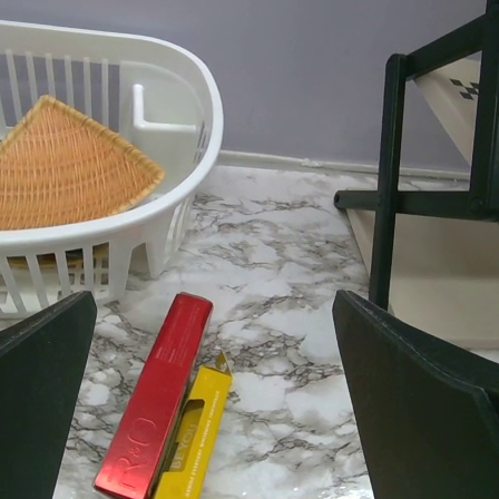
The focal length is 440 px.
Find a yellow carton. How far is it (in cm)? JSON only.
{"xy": [179, 483], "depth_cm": 33.9}
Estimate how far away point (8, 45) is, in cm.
50.7
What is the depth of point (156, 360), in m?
0.389
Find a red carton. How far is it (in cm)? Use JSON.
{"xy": [130, 469], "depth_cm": 33.2}
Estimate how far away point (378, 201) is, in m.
0.485
